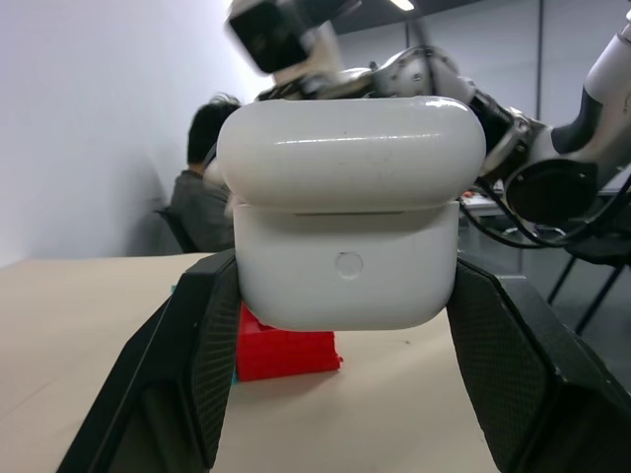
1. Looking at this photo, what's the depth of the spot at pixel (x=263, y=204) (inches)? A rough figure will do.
3 in.
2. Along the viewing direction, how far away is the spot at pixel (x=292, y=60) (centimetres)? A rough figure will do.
25 cm.
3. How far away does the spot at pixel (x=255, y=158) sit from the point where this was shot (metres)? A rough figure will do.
0.07 m.
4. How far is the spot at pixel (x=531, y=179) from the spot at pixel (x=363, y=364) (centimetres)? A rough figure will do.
20 cm.
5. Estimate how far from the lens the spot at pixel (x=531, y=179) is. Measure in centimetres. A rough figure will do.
32 cm.
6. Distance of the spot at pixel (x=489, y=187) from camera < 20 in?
Yes.
